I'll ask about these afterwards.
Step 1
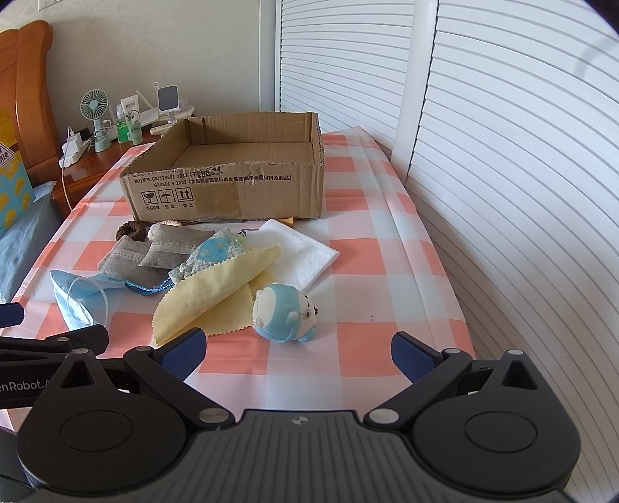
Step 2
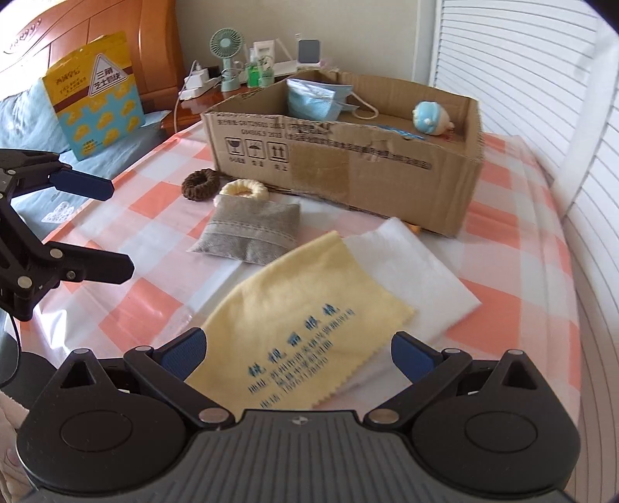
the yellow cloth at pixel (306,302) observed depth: 18.1 centimeters
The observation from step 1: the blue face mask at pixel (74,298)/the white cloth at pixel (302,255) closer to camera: the blue face mask
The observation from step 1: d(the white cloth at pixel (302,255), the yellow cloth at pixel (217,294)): 9.9 centimeters
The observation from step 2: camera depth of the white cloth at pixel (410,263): 20.0 centimeters
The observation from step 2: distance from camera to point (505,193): 26.0 centimeters
